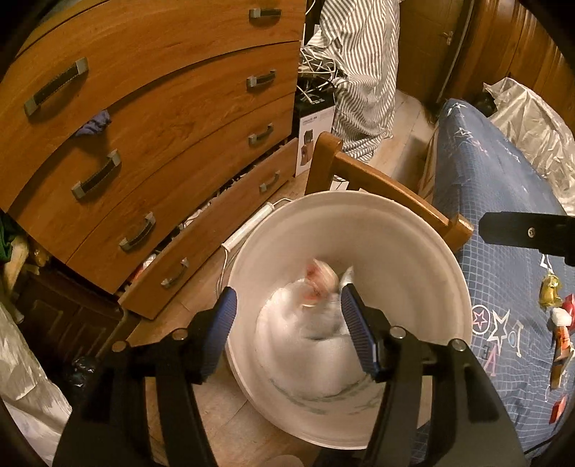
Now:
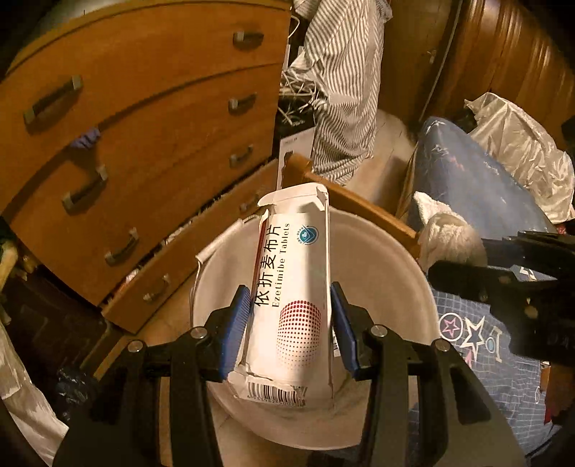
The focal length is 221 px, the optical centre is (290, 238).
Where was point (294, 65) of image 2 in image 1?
[311, 43]
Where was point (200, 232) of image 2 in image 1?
[219, 214]
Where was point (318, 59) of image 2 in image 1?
[336, 38]
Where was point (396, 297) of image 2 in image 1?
[430, 287]
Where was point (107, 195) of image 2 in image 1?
[121, 181]
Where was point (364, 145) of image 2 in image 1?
[383, 124]
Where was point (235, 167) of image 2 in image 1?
[255, 146]
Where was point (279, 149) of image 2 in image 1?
[298, 128]
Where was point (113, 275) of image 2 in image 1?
[129, 262]
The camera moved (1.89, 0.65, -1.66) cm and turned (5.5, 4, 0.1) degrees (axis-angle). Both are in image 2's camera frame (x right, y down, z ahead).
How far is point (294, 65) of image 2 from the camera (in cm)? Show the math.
In image 1: (311, 43)
Lens distortion: too large to triangulate
Depth: about 71.9 cm
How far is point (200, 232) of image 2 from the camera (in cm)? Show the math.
In image 1: (219, 214)
Lens distortion: small
Without the rotation = (219, 214) rotated by (-5.5, -4, -0.1) degrees = (202, 235)
Shift in y = 235 - 232 = 3 px, too small to triangulate
Depth: about 61.1 cm
